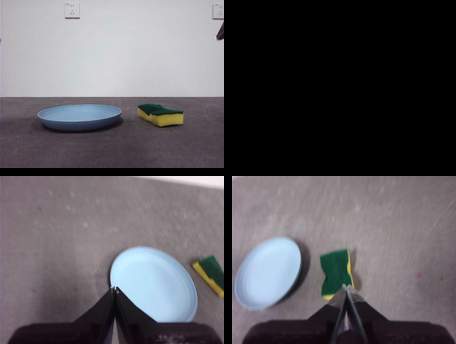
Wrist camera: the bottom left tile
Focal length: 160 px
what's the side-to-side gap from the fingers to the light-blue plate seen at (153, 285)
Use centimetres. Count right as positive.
8.8
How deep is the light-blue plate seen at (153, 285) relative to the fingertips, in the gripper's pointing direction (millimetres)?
207
